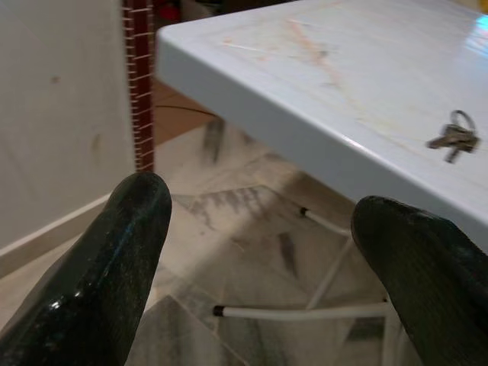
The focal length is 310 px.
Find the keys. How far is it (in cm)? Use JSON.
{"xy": [453, 137], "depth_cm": 24.0}
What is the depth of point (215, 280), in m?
0.87
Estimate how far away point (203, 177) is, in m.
1.10
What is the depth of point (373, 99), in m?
0.27
